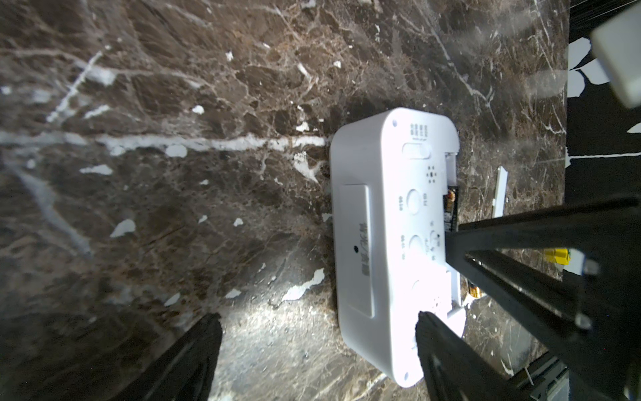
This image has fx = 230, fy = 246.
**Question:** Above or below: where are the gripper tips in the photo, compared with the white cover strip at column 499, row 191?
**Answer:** Below.

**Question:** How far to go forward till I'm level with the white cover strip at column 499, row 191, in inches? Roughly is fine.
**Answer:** 8 in.

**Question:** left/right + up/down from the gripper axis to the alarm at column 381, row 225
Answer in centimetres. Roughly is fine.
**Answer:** Right: 3 cm and up: 3 cm.

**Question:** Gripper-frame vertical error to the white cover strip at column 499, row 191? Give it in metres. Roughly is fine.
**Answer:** Down: 0.04 m.

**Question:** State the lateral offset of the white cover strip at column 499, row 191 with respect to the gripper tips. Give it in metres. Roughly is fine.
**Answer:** Right: 0.24 m.

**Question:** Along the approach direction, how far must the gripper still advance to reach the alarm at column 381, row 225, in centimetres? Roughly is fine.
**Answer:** 3 cm.

